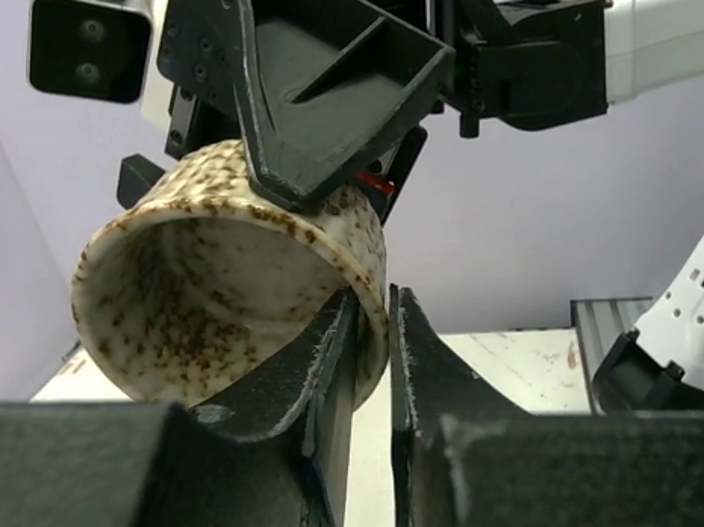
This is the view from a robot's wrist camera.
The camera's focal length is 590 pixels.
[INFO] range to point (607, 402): 445 millimetres.
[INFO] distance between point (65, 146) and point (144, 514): 874 millimetres.
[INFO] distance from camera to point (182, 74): 199 millimetres.
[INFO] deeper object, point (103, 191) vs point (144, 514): Point (103, 191).
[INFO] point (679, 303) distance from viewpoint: 407 millimetres.
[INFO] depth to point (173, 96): 238 millimetres.
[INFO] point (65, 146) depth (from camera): 810 millimetres.
